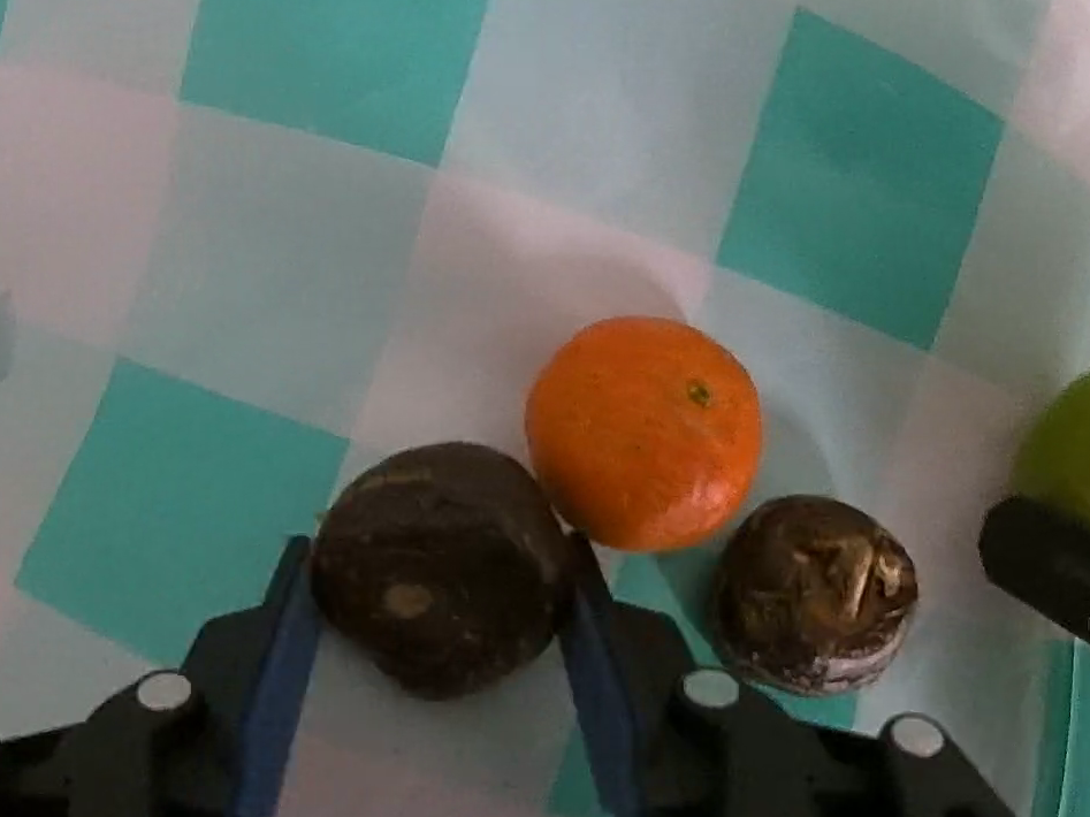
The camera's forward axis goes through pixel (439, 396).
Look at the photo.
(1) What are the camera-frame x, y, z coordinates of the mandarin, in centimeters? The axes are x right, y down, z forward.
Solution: (2.9, 0.7, 10.2)
